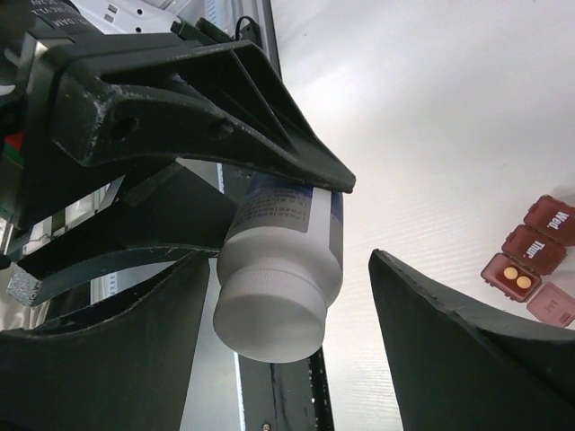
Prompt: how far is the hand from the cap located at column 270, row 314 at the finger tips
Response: 0.038 metres

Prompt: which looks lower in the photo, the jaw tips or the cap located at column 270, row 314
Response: The cap located at column 270, row 314

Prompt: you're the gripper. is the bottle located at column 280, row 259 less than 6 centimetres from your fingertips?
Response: Yes

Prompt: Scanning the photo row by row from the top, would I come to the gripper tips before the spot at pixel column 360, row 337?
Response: Yes

